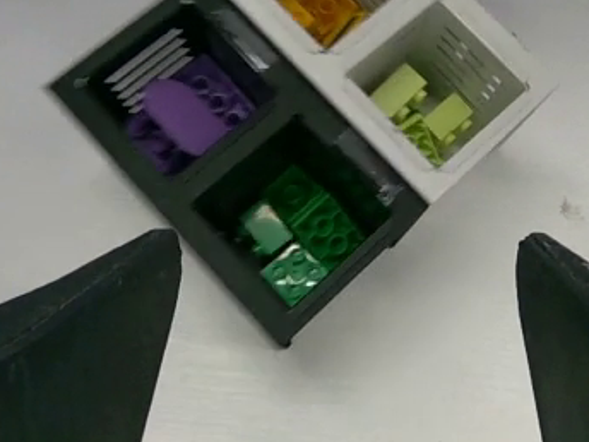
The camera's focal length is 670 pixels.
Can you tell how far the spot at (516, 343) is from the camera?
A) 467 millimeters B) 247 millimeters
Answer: A
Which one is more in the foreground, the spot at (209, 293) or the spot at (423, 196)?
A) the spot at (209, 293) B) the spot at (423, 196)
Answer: B
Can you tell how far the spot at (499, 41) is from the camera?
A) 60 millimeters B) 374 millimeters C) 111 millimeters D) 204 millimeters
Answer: B
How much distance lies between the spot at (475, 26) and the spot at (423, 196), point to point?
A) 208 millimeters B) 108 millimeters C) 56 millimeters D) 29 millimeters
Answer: B
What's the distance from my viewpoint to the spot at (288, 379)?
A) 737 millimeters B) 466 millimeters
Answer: B
